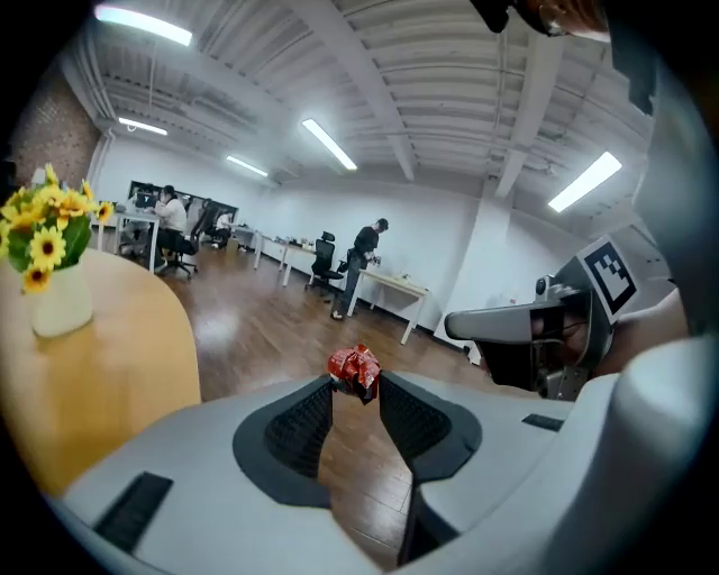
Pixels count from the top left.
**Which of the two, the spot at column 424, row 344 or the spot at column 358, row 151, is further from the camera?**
The spot at column 358, row 151

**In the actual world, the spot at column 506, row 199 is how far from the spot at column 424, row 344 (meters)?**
About 2.70 metres

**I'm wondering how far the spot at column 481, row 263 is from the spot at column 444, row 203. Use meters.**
About 1.22 metres

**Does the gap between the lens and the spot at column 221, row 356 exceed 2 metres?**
No

